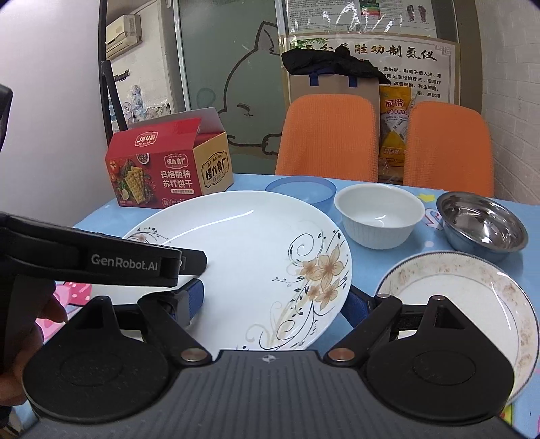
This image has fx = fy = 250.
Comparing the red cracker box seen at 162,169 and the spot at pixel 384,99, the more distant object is the spot at pixel 384,99.
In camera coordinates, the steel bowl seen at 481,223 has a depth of 26.1 cm.
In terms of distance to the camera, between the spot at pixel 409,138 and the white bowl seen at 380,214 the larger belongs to the spot at pixel 409,138.
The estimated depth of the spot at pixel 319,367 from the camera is 5.2 cm.
